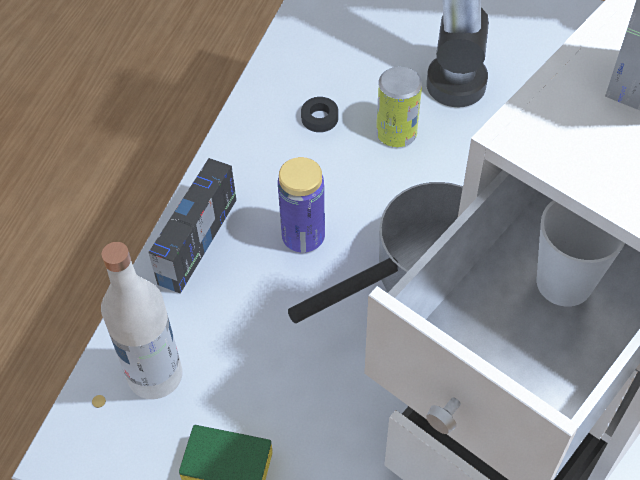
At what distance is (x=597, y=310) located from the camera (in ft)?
3.336

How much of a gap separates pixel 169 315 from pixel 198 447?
22.7 cm

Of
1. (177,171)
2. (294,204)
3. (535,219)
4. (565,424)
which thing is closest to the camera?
(565,424)

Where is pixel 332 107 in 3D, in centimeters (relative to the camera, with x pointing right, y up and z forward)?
(2.0, 21.4, 162.7)

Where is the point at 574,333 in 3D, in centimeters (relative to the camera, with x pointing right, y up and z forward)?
(25.4, -9.3, 100.2)

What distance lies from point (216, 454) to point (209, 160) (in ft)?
1.447

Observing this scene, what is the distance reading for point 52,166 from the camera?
248.9 centimetres

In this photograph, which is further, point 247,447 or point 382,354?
point 247,447

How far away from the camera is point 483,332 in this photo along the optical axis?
1.005m

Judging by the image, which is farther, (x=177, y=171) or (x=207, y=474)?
(x=177, y=171)

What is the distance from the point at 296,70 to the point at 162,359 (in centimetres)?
62.4

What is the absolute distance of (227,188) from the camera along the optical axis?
58.70 inches

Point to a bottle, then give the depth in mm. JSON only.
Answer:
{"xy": [139, 327], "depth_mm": 1206}

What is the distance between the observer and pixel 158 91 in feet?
8.615

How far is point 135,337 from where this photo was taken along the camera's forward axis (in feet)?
3.998

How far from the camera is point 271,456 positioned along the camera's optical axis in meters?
1.308

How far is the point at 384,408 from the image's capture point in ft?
4.423

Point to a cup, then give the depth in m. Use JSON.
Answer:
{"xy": [576, 241], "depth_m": 1.022}

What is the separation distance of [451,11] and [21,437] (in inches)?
49.21
